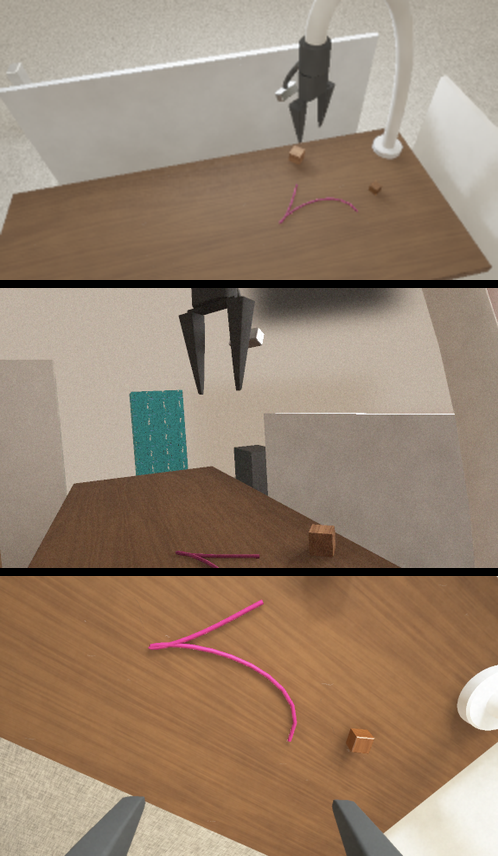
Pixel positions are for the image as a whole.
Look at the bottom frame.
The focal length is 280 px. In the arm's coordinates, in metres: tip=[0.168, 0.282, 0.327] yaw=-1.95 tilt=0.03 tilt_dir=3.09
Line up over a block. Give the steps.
Block: at (360, 741)
Going straight down, the gripper lands at: (241, 641)
Offset right in the image ≈ 0.167 m
Offset up in the image ≈ -0.125 m
Image right, in the arm's axes = (cos(yaw), sin(yaw)) = (cos(-1.95), sin(-1.95)) = (-0.370, -0.929)
Image up, in the arm's axes = (-sin(yaw), cos(yaw)) = (0.929, -0.370)
Move = offset right × image right + offset up × image up = 0.167 × (-0.370, -0.929) + (-0.125) × (0.929, -0.370) = (-0.178, -0.109) m
Target = tip + move = (0.168, 0.282) + (-0.178, -0.109) = (-0.010, 0.173) m
Distance to move = √((-0.178)² + (-0.109)²) = 0.209 m
Lined up already (within 0.02 m)? 0.209 ≥ 0.02, so no
